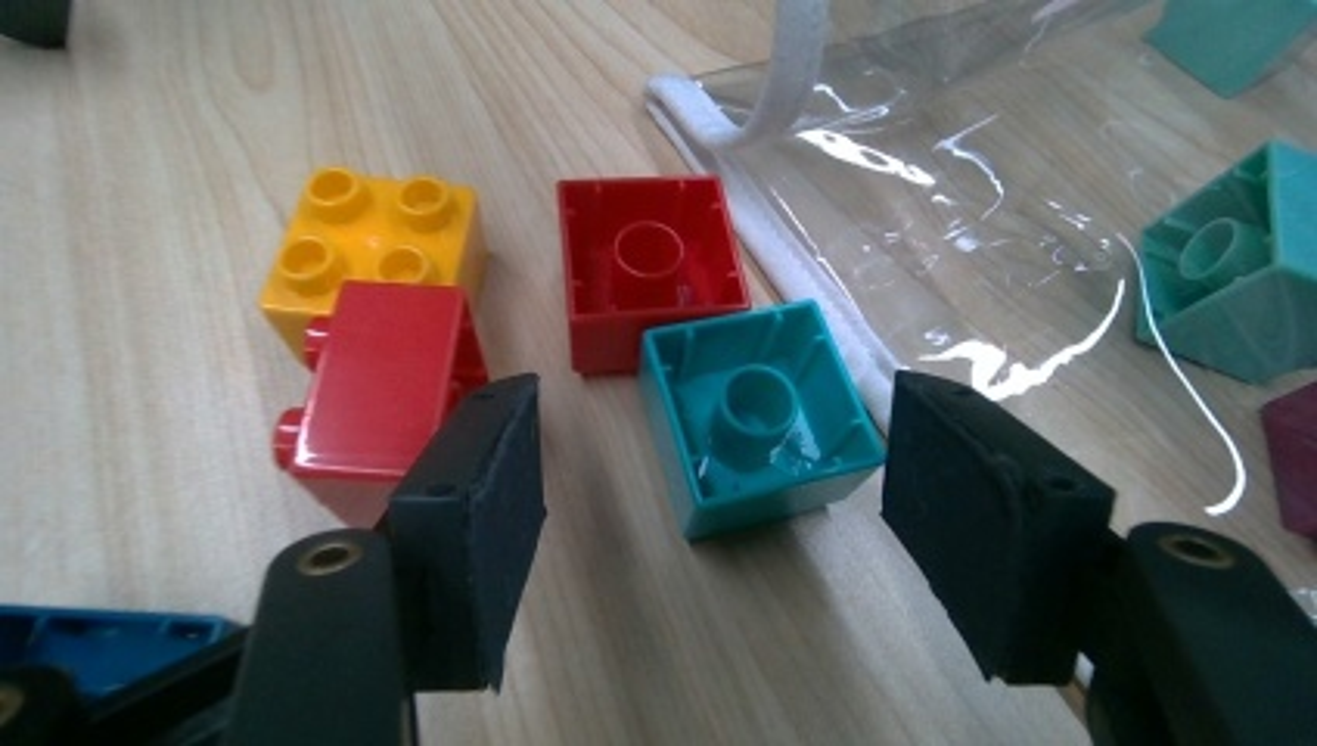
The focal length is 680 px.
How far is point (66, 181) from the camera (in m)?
0.144
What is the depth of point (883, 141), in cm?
17.2
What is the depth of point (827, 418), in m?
0.103
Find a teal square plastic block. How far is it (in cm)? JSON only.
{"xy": [1228, 253], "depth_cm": 13.3}
